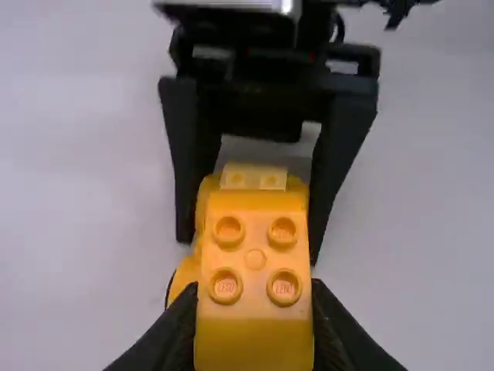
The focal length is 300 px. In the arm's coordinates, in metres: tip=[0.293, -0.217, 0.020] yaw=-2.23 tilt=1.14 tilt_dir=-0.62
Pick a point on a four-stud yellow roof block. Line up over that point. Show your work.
Four-stud yellow roof block: at (255, 259)
Spot straight below the gripper: (255, 297)
Error right in the picture ≈ 0.001 m
Error up in the picture ≈ 0.008 m
Picture right, in the arm's axes = (cos(yaw), sin(yaw)) = (cos(-2.23), sin(-2.23)) = (-0.612, -0.790)
Picture up, in the arm's axes = (-sin(yaw), cos(yaw)) = (0.790, -0.612)
Move = error right × picture right + error up × picture up = 0.001 × (-0.612, -0.790) + 0.008 × (0.790, -0.612) = (0.006, -0.006) m
Goal = tip + move = (0.293, -0.217) + (0.006, -0.006) = (0.299, -0.223) m
Length of the move = √(0.006² + (-0.006)²) = 0.008 m
Lined up before moving (within 0.02 m)? 0.008 < 0.02, so yes
